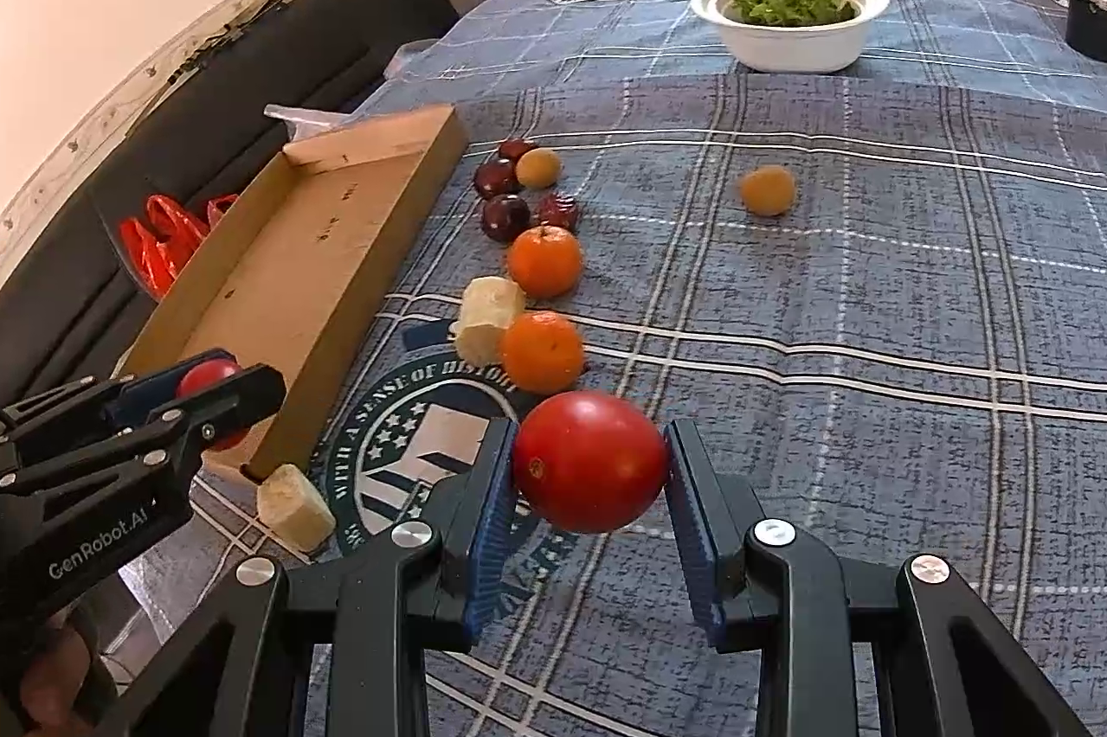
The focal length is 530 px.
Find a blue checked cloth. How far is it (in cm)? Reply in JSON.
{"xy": [970, 355], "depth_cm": 17.4}
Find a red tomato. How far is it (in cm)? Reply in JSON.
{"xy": [590, 464], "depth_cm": 10.0}
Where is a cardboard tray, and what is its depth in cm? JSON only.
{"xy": [287, 284], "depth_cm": 33.6}
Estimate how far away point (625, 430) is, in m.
0.10
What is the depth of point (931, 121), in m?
0.27
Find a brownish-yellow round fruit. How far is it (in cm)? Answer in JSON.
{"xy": [769, 190], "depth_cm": 24.7}
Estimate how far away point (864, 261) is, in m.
0.22
